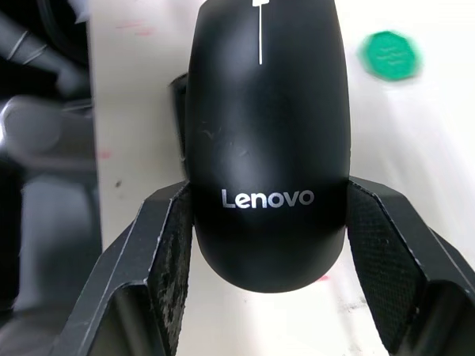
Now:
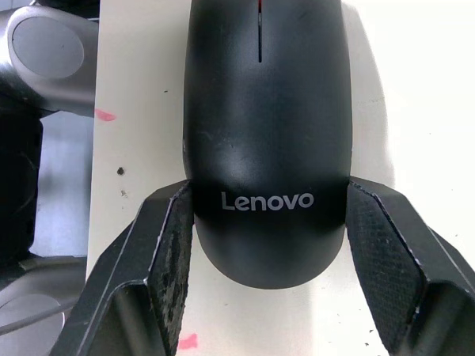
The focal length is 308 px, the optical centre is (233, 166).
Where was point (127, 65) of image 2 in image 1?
[116, 121]
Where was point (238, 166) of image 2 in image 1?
moved
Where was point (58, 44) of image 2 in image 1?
[38, 123]
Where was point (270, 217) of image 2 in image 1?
moved
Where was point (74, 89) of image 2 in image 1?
[52, 155]
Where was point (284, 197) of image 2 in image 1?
moved
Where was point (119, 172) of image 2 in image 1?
[117, 185]
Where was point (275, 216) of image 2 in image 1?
moved
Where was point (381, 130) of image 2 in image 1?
hidden
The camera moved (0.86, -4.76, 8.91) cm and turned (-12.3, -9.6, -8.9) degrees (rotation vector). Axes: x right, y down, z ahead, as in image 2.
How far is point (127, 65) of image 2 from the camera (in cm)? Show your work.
In image 1: (116, 121)
Lens distortion: small
With the camera's turn undone = (116, 121) rotated by (12.3, 9.6, 8.9) degrees = (180, 40)
Parallax in x = 180 - 127 = 53 px
Pixels from centre = 180 - 233 = -53 px
Depth = (focal length * move right - pixels from centre * move ahead) / parallax = (308 * 0.86 - (-53) * 8.91) / 53 = (264.88 - (-472.23)) / 53 = 737.11 / 53 = 13.9 cm
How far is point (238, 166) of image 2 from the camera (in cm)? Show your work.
In image 1: it moved, so can't triangulate
Depth ≈ 8.8 cm
